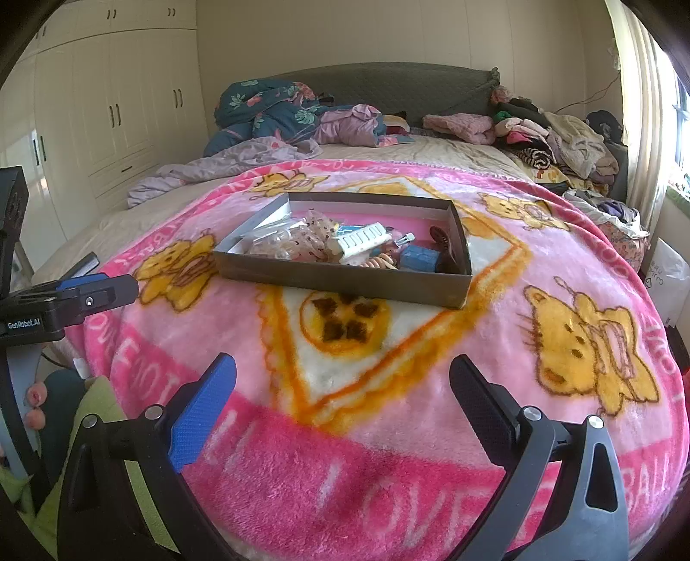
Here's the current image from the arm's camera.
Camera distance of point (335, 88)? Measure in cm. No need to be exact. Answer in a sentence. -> From the viewpoint of this photo, point (335, 88) is 172 cm away.
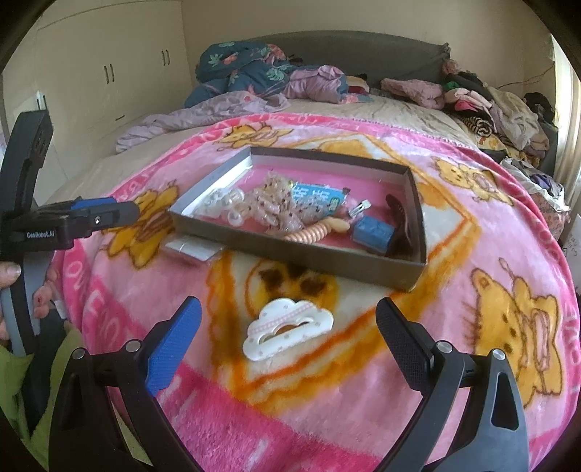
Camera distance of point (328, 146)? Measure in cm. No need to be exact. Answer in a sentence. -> From the viewpoint of this photo, point (328, 146) is 47 cm away.
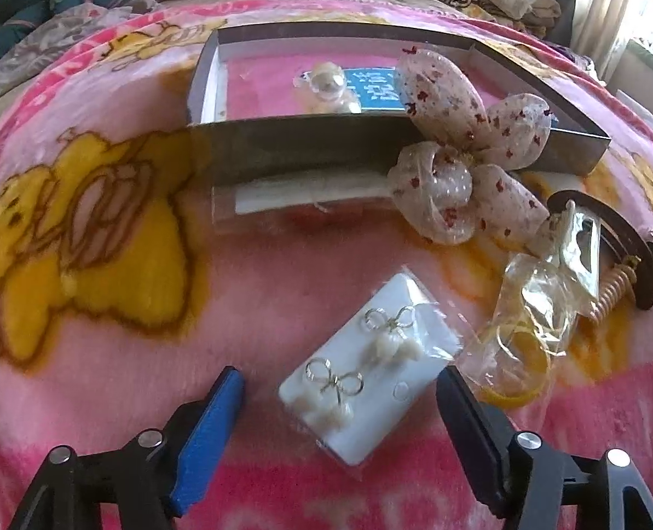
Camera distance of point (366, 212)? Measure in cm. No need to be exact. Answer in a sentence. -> From the viewpoint of this photo, point (366, 212) is 16 cm away.
